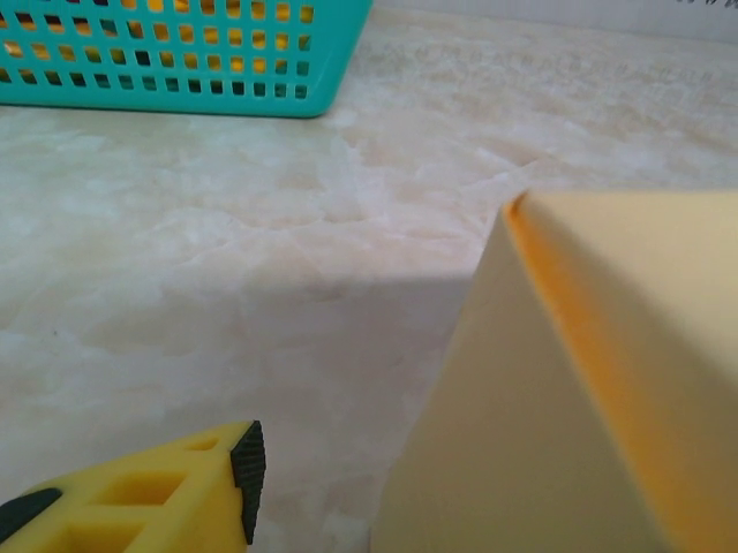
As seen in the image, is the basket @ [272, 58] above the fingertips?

Yes.

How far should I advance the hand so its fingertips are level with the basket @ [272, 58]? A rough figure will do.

Around 17 centimetres forward.

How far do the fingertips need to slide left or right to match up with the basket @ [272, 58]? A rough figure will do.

4 centimetres to the left.

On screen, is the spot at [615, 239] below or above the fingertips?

The spot at [615, 239] appears above the fingertips in the photo.

